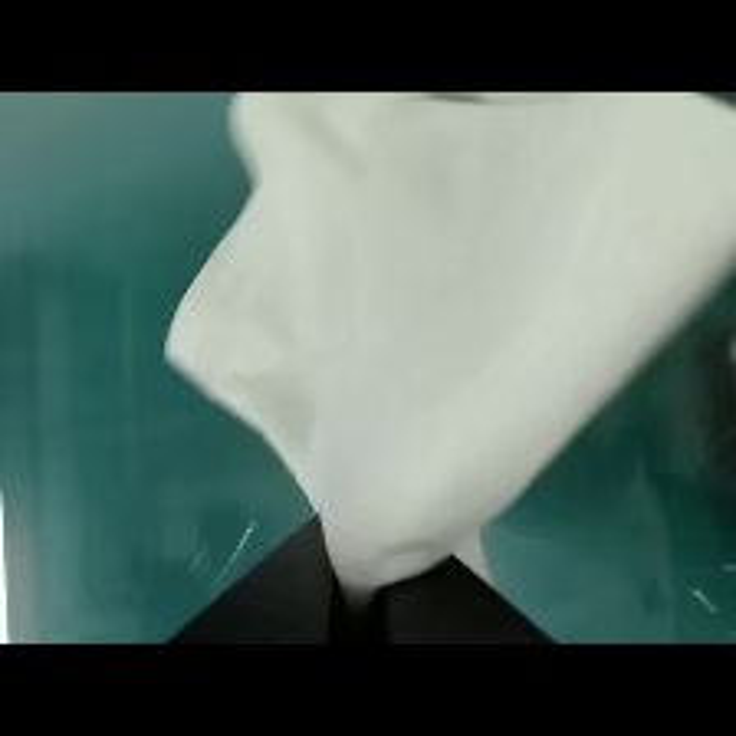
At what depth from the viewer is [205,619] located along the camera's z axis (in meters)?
0.11

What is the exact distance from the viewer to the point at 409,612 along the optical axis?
116mm

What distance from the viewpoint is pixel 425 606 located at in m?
0.12

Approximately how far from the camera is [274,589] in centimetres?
12.0

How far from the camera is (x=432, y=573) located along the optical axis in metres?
0.13

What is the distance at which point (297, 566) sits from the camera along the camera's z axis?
0.13m
